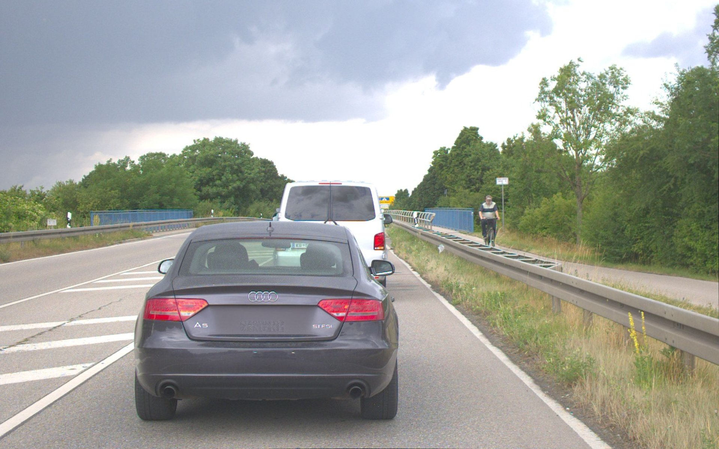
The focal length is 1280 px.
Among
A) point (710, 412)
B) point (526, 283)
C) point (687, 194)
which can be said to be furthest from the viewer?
point (687, 194)

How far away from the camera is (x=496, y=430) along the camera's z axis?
878 cm

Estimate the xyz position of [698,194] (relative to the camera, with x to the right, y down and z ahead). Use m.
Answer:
(8.28, -0.61, 31.06)

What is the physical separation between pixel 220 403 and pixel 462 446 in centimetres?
157

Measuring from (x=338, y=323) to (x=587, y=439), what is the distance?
1.85 m

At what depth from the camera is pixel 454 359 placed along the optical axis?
509 inches

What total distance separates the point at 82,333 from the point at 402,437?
7.64 m

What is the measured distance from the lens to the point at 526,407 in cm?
980

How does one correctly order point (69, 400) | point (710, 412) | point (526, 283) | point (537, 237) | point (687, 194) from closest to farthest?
point (710, 412), point (69, 400), point (526, 283), point (687, 194), point (537, 237)

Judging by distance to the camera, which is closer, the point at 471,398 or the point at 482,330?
the point at 471,398

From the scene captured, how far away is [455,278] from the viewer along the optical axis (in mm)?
25019

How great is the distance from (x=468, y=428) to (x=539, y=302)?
8.41 metres

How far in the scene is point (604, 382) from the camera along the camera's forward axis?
10161 mm

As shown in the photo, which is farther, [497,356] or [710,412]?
[497,356]

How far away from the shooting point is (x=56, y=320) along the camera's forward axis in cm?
1714

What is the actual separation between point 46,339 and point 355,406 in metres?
7.34

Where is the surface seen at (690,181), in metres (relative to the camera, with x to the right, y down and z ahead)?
(7.64, -0.87, 29.43)

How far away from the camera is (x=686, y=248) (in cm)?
3134

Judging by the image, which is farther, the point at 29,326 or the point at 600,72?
the point at 600,72

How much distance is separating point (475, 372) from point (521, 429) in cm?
313

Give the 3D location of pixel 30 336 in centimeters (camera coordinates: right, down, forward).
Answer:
(-383, 136, 1503)

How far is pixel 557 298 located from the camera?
16407 millimetres

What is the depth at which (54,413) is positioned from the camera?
939 cm
